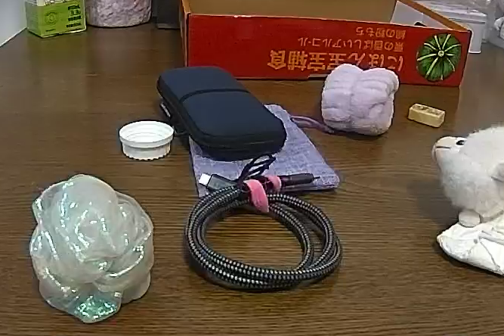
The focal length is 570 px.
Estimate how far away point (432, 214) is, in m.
0.37
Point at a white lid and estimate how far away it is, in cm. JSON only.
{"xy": [141, 132], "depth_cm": 42.1}
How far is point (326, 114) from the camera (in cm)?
46.6
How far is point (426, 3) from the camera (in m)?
0.81
